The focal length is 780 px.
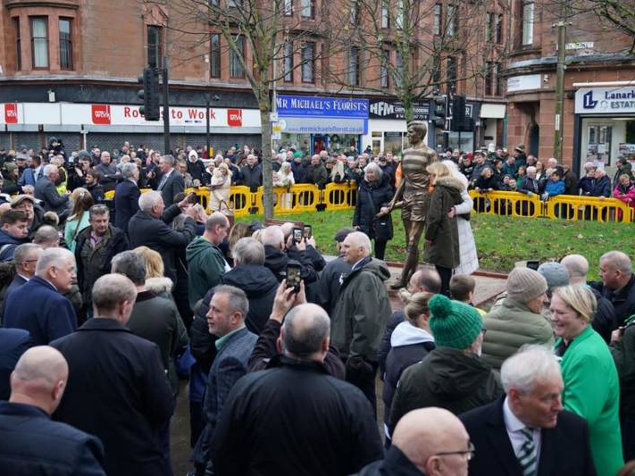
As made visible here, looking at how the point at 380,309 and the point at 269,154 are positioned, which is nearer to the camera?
the point at 380,309

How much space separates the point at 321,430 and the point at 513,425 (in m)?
0.90

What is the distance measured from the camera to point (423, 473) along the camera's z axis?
2.86 meters

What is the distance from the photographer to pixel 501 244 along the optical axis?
15.4 m

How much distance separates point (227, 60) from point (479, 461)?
4063 centimetres

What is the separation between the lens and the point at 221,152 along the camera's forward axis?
4079 centimetres

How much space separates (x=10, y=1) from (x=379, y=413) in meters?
34.9

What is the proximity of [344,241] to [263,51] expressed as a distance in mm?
11448

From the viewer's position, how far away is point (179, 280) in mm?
9099

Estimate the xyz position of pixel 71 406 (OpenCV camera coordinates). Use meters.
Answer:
(-1.36, 0.93, 4.31)

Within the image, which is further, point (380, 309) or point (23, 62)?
point (23, 62)

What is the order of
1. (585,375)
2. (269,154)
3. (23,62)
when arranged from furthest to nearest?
1. (23,62)
2. (269,154)
3. (585,375)

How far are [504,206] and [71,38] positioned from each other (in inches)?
962

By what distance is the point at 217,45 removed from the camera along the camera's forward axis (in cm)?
4066

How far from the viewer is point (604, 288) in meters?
6.52

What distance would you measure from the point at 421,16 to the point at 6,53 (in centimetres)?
2264

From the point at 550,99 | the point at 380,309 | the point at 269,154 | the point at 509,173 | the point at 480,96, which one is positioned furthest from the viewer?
the point at 480,96

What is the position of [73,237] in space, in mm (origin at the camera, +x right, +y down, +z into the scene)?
(-2912, -11, 9317)

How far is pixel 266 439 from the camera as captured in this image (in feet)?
12.2

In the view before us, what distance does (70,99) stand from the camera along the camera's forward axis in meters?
36.6

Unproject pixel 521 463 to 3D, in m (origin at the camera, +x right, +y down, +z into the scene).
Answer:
(0.94, 1.04, 3.65)

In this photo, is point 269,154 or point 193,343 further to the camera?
point 269,154

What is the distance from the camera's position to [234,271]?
6.19 meters
